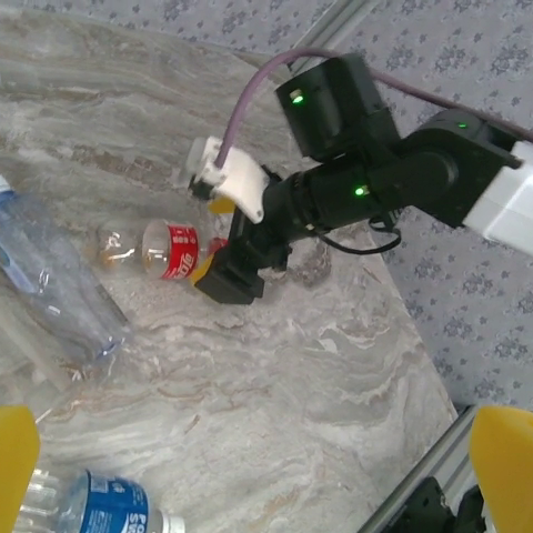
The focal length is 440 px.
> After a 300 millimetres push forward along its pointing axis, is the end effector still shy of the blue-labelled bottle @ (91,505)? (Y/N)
N
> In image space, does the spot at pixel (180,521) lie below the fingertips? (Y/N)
Y
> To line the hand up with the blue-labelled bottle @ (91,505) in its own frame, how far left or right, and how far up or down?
10.8 centimetres to the left, 20.2 centimetres down
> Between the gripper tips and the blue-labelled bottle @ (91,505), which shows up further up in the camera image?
the gripper tips
